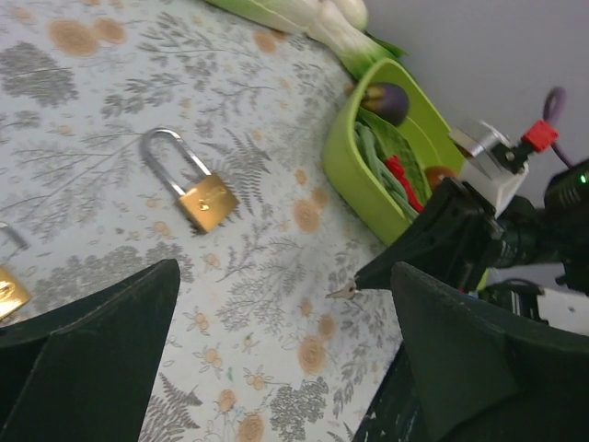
Which lies at the greater depth: the spot at (x=471, y=165) or the spot at (x=280, y=251)? Format: JSON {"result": "spot at (x=280, y=251)"}
Distance of the spot at (x=310, y=113) from the lens? I need it in inches. Roughly is fine. Format: JSON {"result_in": 21}
How do the spot at (x=213, y=329) and the spot at (x=529, y=91) compare, which is closer to the camera? Format: JSON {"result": "spot at (x=213, y=329)"}
From the camera, how far is the spot at (x=251, y=331)? I need it in inches. Roughly is fine. Format: JSON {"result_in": 15}
How far does the camera sit from the spot at (x=82, y=203)? I need it in inches. Roughly is fine. Format: JSON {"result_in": 12}
